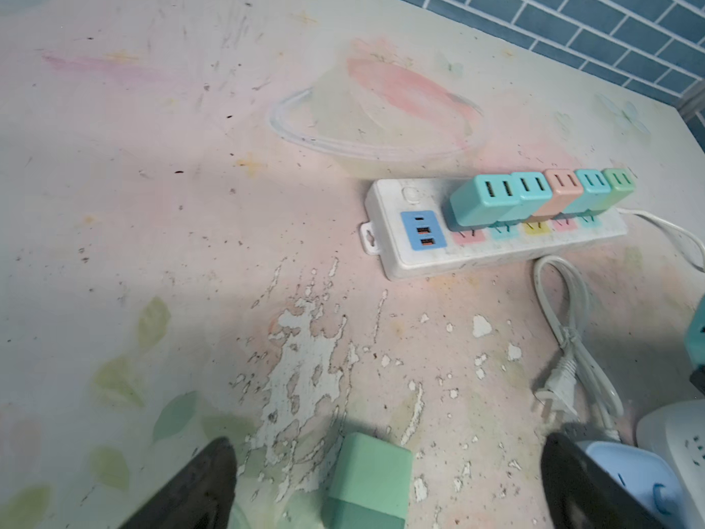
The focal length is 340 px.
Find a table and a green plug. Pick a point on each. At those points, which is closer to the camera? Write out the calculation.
Table: pixel (123, 184), depth ≈ 24.4 cm
Green plug: pixel (369, 484), depth ≈ 19.1 cm
Comparison: 19.1 < 24.4
Closer: green plug
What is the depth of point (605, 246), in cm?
41.9
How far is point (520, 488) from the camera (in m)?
0.249
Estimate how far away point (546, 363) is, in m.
0.307
